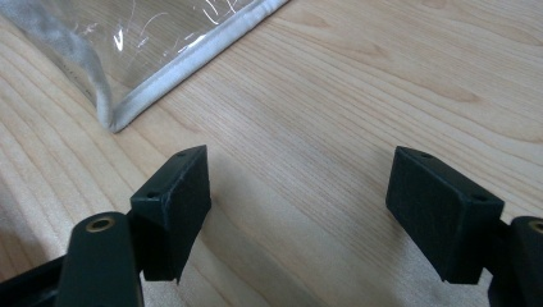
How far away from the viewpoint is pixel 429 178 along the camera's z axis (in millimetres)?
72

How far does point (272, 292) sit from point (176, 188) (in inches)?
1.94

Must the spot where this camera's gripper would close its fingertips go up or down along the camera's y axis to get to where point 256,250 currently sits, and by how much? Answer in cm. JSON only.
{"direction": "down", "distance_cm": 2.7}

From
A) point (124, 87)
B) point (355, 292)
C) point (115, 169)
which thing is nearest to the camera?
point (355, 292)

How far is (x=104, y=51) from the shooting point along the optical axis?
14.6 centimetres

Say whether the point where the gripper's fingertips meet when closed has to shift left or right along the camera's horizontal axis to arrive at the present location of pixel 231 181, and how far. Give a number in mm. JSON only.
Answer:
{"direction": "left", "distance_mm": 25}

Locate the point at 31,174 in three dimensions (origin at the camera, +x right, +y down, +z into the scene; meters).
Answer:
(-0.098, 0.009, 0.113)

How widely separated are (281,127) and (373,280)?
0.068 meters

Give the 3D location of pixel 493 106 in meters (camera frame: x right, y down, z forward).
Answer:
(0.101, -0.021, 0.125)

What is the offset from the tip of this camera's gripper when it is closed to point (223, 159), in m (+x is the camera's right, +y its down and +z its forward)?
(-0.028, -0.004, 0.003)

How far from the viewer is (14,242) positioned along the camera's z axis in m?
0.100

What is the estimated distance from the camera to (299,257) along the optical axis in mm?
96

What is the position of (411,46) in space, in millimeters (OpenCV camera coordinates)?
(74, -56, 145)

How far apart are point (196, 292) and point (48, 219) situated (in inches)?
2.52

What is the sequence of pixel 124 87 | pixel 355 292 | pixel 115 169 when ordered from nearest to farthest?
pixel 355 292 → pixel 115 169 → pixel 124 87

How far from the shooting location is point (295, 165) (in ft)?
0.371

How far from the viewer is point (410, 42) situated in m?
0.147

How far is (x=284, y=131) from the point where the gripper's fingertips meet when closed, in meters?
0.019

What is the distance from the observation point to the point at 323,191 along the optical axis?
0.107 meters

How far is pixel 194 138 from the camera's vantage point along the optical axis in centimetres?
12.0

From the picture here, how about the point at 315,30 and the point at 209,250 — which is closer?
the point at 209,250

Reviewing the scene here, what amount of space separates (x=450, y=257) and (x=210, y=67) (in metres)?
0.125

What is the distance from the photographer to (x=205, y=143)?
0.390ft

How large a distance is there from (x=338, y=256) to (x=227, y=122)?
2.80 inches

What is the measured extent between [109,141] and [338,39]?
0.405 ft

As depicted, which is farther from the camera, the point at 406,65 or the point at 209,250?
the point at 406,65

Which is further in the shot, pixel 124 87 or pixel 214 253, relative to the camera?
pixel 124 87
